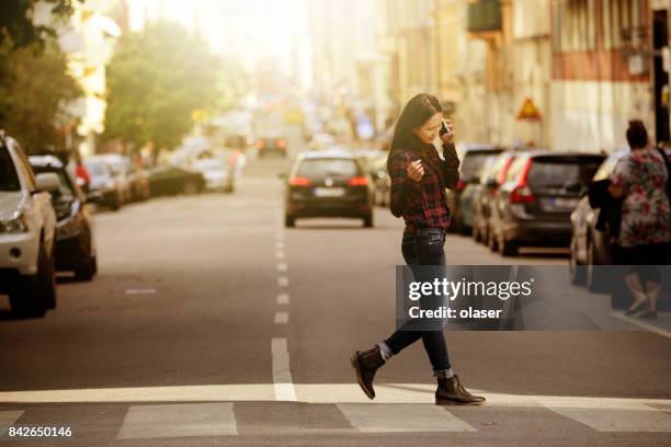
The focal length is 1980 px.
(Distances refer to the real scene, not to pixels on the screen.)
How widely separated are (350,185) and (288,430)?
3019 centimetres

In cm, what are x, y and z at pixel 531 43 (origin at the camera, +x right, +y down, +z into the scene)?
(670, -618, 6769)

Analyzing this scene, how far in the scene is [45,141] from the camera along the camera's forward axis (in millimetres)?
50500

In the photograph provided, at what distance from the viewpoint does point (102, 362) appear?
14414 mm

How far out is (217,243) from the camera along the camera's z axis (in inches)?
1339

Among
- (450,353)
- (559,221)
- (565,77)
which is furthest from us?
(565,77)

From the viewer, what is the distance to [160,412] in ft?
35.4

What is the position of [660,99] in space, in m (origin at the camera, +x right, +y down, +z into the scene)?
(5.75, -2.20, 34.94)

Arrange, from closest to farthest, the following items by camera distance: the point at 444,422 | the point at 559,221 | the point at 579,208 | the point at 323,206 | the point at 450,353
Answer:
the point at 444,422 → the point at 450,353 → the point at 579,208 → the point at 559,221 → the point at 323,206

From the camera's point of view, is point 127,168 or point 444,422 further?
point 127,168

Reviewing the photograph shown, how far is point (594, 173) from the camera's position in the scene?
72.8ft

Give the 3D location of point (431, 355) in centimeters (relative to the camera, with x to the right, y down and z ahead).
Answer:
(54, 74, 1108)

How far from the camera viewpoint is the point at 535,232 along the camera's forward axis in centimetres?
2811

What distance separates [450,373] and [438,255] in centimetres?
66

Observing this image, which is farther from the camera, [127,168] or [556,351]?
[127,168]

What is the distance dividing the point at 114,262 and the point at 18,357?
1432 cm

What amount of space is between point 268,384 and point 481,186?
20.5 meters

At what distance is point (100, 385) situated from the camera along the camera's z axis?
12.8 metres

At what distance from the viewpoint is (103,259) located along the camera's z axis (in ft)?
99.5

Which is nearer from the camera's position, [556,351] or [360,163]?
[556,351]

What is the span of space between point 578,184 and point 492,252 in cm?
655

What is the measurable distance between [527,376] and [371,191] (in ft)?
91.4

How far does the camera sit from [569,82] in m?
60.0
